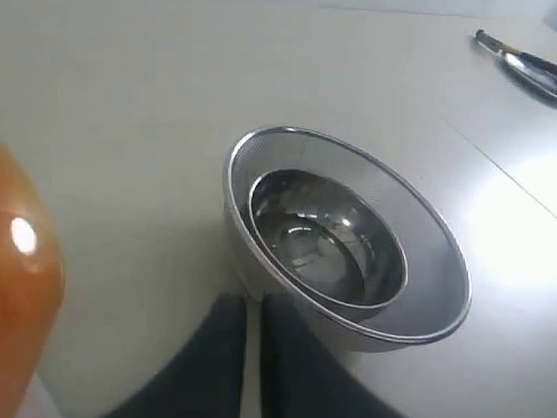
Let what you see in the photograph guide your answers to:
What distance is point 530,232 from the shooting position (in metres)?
0.730

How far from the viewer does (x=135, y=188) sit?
18.58 inches

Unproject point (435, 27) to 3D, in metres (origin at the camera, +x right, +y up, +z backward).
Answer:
(0.340, 0.394, -1.217)

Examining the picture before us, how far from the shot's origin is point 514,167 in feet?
2.825

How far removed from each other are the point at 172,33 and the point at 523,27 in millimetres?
1300

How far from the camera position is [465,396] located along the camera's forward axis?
467mm

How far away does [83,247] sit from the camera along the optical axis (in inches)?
15.95

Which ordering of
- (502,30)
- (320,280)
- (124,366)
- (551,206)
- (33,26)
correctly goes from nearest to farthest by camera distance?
(124,366) → (320,280) → (33,26) → (551,206) → (502,30)

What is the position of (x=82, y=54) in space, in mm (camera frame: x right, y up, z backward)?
(-204, 161, -572)

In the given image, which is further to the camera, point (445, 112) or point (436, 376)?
point (445, 112)

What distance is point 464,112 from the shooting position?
3.066 feet

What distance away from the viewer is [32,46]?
0.543 m

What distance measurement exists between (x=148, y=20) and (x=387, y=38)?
51.3cm

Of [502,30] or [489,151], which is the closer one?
[489,151]

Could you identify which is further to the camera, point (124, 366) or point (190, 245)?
point (190, 245)

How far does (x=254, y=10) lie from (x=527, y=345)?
0.596m

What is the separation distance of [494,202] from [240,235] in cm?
48.1

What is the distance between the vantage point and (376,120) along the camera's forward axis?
76.8 centimetres

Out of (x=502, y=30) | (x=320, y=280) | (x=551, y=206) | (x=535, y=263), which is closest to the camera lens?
(x=320, y=280)

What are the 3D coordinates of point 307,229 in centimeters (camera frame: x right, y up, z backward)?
(2.5, -1.8, -48.1)

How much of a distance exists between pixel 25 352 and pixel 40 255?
27 millimetres

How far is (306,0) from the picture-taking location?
3.069ft

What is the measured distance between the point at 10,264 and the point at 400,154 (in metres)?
0.638
